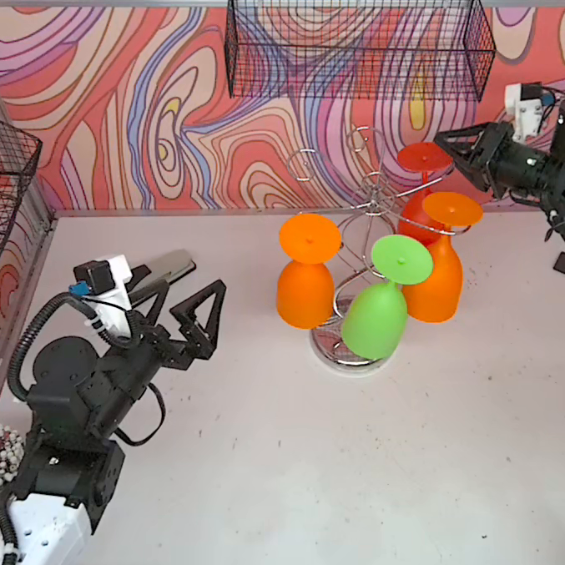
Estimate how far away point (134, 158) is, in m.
1.18
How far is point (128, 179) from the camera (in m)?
1.22
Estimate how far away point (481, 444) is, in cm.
92.2
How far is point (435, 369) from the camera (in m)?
1.01
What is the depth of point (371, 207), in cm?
80.2
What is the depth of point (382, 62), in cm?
104.8
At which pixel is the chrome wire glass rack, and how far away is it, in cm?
(356, 158), 119.9 cm
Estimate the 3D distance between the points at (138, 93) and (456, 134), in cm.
57.9
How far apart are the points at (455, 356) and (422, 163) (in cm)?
35.1
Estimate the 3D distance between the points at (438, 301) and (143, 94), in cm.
63.8
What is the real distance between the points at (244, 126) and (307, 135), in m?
0.12
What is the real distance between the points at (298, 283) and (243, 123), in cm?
43.3
